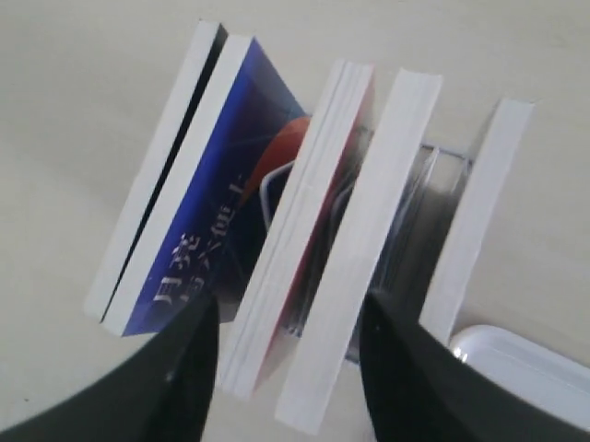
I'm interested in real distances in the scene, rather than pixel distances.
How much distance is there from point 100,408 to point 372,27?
15.98 inches

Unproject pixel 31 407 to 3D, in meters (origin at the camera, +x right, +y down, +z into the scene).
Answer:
(-0.243, 0.191, 0.425)

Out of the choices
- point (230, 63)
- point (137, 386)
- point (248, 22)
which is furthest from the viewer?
point (248, 22)

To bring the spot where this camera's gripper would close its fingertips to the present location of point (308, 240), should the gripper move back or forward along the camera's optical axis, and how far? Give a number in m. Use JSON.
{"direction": "forward", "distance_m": 0.054}

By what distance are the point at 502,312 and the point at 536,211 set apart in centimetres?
8.1

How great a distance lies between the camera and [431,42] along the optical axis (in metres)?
0.396

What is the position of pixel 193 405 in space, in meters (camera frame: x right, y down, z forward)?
(-0.020, 0.041, 0.092)

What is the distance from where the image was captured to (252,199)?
0.254 m

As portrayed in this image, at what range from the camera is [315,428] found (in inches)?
6.42

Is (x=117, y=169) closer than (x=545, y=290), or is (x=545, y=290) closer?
(x=545, y=290)

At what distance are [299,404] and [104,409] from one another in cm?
11.0

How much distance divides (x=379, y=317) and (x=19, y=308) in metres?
0.456

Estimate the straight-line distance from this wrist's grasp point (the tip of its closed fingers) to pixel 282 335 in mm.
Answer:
68

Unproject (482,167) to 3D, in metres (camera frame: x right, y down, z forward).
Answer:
(0.068, -0.013, 0.165)

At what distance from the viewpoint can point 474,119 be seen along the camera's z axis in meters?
0.375

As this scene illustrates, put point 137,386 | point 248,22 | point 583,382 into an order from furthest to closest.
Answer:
point 248,22 > point 583,382 > point 137,386

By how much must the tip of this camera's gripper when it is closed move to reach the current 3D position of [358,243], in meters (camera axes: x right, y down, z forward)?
(0.024, -0.017, 0.046)

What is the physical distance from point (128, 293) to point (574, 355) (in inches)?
12.18

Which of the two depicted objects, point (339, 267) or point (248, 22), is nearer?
point (339, 267)

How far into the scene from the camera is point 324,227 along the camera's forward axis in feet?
0.625

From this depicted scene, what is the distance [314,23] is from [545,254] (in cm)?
28.0

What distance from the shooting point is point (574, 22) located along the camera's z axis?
0.371 metres

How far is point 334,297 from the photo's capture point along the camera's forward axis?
16.4 centimetres

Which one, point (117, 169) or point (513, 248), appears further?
point (117, 169)

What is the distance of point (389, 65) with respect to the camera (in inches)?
15.79

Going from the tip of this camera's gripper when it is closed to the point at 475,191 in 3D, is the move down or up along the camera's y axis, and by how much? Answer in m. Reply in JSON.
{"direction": "up", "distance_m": 0.036}

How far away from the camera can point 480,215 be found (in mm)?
161
